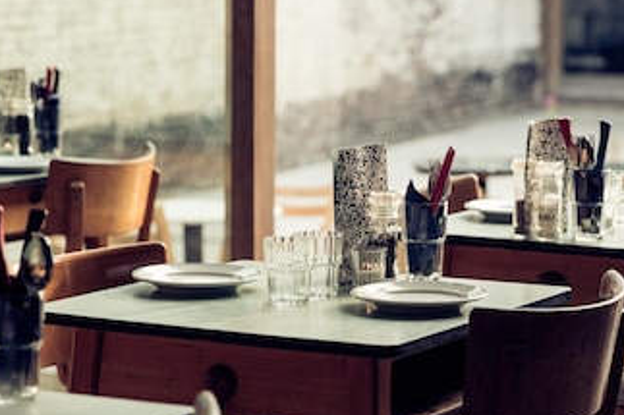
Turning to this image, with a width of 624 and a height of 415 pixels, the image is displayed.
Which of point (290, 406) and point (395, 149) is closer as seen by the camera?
point (290, 406)

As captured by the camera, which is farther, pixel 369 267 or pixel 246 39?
pixel 246 39

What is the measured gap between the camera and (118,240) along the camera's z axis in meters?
5.93

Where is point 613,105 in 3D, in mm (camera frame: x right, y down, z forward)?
(2843, -967, 17110)

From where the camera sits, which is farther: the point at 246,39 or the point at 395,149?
the point at 395,149

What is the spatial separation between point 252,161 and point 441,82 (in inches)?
412

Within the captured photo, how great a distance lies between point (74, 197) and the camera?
5048mm

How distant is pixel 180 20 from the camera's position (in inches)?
222

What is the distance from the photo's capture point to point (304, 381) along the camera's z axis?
2.78 metres

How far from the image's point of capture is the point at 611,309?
2.74 m

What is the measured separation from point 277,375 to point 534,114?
1470 cm

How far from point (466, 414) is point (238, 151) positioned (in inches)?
112

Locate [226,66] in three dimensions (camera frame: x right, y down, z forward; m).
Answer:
(-0.25, -0.42, 5.48)

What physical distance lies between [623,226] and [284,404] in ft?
4.91

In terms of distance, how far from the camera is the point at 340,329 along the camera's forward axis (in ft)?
9.34

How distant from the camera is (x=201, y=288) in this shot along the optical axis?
10.4 feet

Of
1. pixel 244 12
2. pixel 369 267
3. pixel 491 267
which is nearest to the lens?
pixel 369 267

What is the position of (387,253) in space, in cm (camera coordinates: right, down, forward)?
(14, 9, 334)

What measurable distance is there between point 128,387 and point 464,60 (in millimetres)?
13426

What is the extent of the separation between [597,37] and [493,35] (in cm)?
128

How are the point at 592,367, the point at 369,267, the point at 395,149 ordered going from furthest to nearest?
the point at 395,149, the point at 369,267, the point at 592,367

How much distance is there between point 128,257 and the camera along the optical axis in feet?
11.2

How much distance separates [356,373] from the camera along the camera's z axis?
271 centimetres
